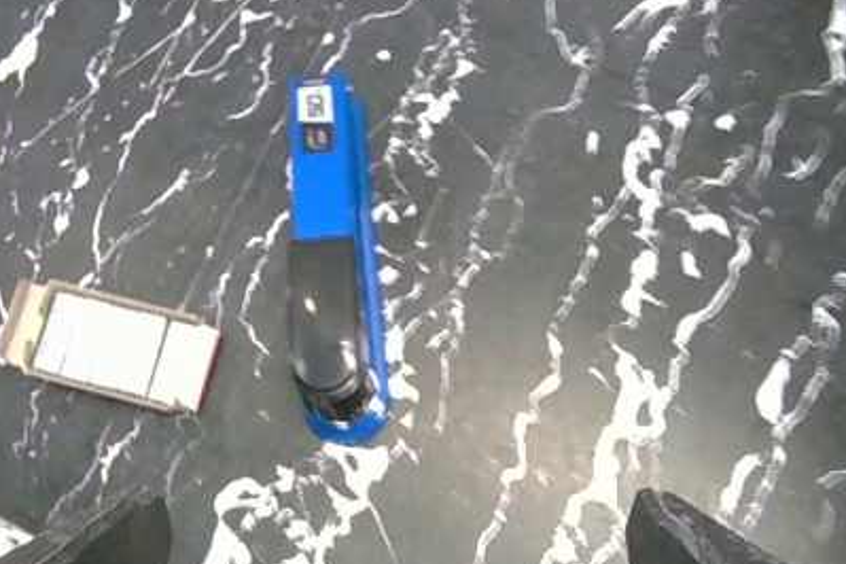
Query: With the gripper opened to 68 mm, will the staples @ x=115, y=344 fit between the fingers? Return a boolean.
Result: true
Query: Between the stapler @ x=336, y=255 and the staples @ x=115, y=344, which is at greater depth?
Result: the staples
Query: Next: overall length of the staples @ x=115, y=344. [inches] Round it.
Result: ~4 in
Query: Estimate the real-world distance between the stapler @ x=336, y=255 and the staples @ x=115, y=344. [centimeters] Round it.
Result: ~12 cm
